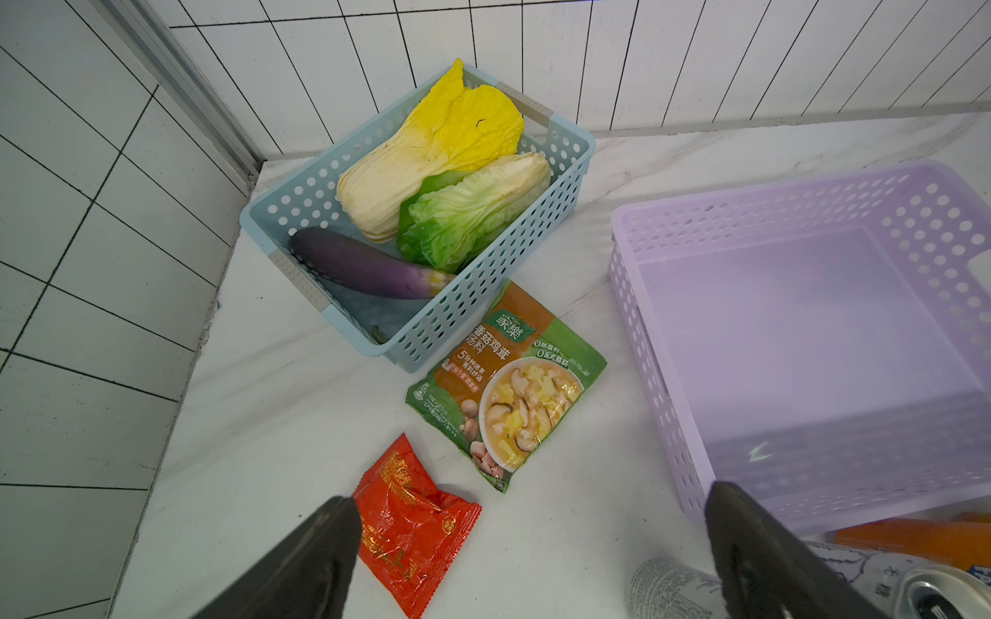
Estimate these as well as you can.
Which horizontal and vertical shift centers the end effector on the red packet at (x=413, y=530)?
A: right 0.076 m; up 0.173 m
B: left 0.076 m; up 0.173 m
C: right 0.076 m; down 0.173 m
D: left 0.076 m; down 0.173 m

D: left 0.076 m; down 0.173 m

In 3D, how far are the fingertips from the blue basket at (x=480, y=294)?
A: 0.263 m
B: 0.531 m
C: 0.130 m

A: 0.263 m

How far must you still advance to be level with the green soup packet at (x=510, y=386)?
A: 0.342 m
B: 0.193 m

B: 0.193 m

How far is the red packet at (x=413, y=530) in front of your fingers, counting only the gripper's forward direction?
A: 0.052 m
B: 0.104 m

B: 0.104 m

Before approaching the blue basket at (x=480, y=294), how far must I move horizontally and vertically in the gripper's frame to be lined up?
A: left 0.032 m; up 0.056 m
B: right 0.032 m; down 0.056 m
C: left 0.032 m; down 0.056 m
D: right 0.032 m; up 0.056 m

C: left 0.032 m; down 0.056 m

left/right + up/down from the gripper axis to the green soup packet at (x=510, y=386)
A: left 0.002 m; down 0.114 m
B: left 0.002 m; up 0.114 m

A: left 0.002 m; down 0.114 m

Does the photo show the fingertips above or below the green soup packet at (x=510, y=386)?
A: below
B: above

A: below

